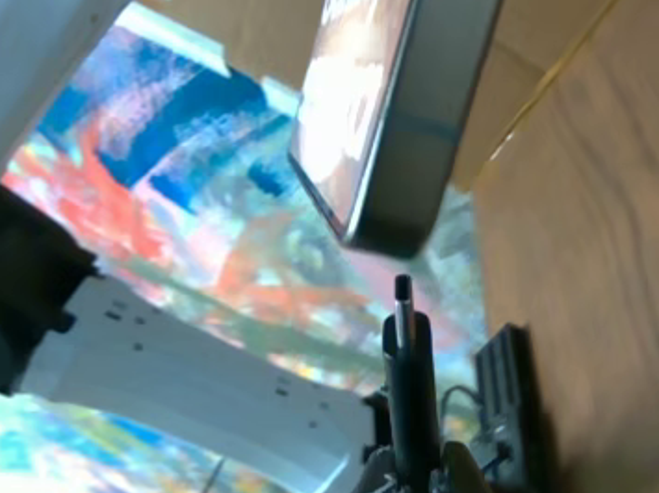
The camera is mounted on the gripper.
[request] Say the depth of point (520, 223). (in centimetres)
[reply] 68 centimetres
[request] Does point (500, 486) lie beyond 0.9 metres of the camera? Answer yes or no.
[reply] no
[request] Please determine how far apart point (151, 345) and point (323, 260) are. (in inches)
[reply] 27 inches
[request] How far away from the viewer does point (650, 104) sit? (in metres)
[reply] 0.54 metres
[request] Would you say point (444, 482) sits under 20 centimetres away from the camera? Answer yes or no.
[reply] yes
